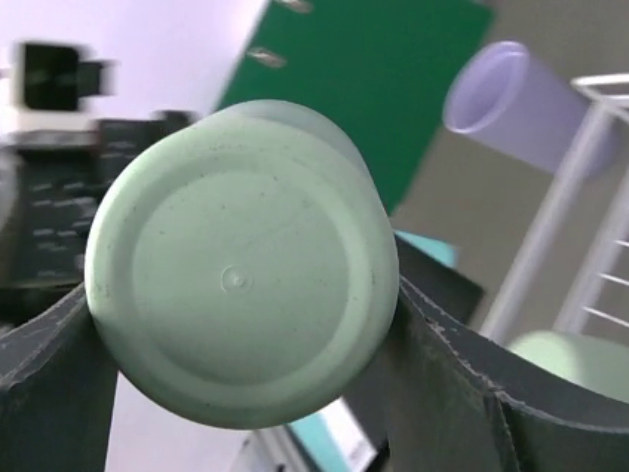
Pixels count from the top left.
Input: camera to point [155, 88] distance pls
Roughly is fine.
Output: The camera is 78 centimetres from point [155, 88].
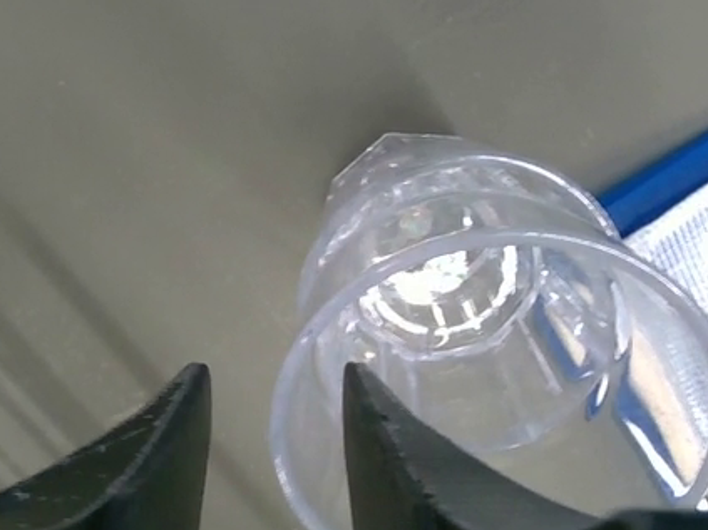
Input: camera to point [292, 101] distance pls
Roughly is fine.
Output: The camera is 23 centimetres from point [292, 101].
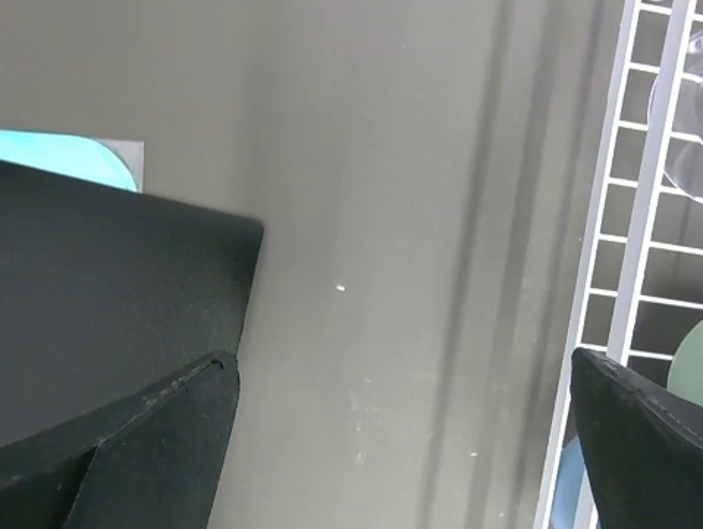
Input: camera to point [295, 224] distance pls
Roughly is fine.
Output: The camera is 31 centimetres from point [295, 224].
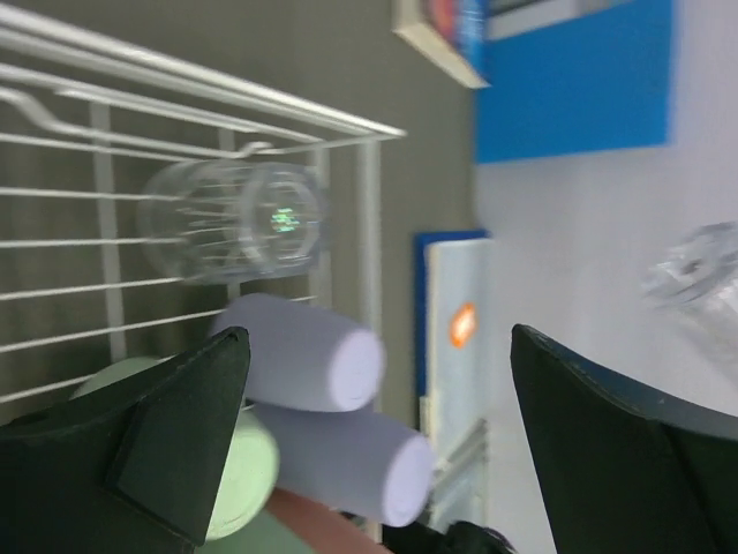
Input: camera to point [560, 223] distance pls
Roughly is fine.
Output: The camera is 72 centimetres from point [560, 223].
